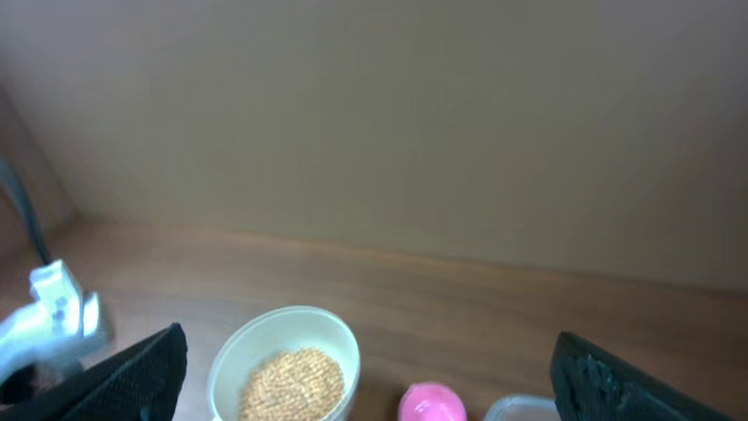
Q1. Is the separation between the round plain white bowl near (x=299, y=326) and the tool tip below 30 cm?
A1. no

Q2. can u tell if the pink scoop is left or right of gripper
Tell me briefly.
A2. Right, no doubt.

Q3. In the tool frame, what's the up-or-down component of the offset to the pink scoop from the tool axis? Tell me briefly.
A3. Target offset 32.5 cm down.

Q4. Please tell me the depth of the pink scoop as seen from the camera. Tell me briefly.
A4. Around 45.0 cm.

